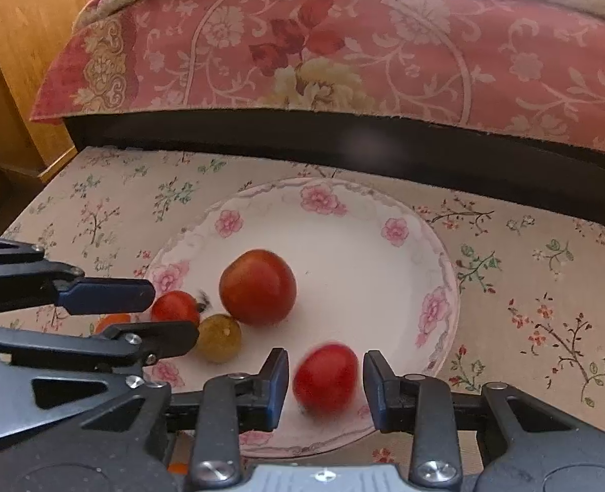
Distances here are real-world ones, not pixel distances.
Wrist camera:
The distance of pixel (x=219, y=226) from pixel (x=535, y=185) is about 9 in.
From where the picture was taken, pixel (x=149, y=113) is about 14 in away.
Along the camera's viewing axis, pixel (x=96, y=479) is 2 in out.
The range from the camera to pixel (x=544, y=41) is 7 in.
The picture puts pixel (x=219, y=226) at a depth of 10 in.
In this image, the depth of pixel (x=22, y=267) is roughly 5 in.
